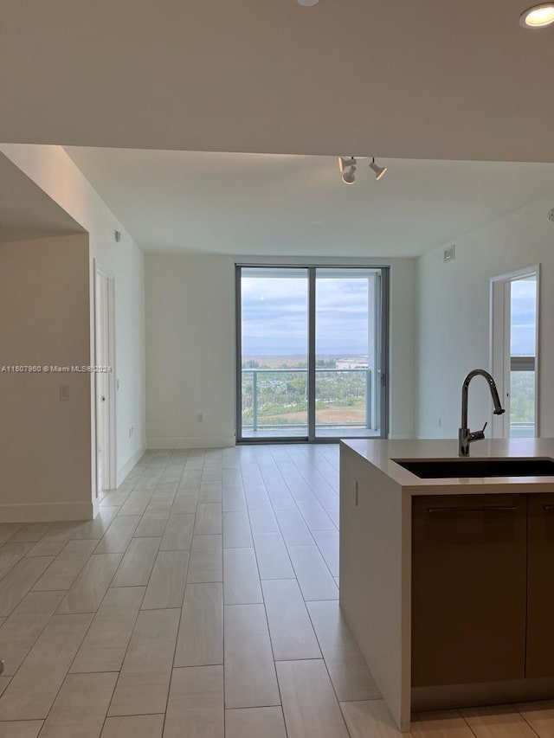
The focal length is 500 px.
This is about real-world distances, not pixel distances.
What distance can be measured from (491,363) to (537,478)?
3.61 metres

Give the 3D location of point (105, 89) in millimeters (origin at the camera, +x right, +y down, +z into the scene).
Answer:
(-712, -1159, 2061)

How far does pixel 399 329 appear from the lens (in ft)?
24.7

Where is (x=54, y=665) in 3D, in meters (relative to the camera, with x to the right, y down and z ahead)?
(-0.97, 1.29, 2.16)

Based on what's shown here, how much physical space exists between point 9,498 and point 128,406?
6.48 ft

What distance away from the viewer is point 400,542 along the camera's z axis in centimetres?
178

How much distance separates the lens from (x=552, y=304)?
4.17m

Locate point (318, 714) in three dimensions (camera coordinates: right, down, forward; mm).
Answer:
(157, 1294, 1863)

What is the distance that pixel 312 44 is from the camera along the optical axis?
176 centimetres

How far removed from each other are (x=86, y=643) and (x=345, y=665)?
47.5 inches

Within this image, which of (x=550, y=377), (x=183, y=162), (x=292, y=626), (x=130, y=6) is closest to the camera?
(x=130, y=6)

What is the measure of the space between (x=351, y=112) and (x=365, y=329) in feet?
18.1

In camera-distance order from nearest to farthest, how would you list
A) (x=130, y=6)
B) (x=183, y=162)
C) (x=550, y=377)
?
(x=130, y=6), (x=183, y=162), (x=550, y=377)

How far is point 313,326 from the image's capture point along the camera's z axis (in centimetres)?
745

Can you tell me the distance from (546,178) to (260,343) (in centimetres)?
448

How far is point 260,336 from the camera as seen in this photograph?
750 cm

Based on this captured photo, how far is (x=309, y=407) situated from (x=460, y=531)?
568 cm

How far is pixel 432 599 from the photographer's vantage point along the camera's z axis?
182cm

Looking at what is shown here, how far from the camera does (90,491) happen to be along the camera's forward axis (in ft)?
13.5

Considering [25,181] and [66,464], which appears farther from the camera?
[66,464]

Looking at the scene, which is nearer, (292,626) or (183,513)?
(292,626)

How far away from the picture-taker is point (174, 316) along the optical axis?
718cm

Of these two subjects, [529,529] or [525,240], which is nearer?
[529,529]
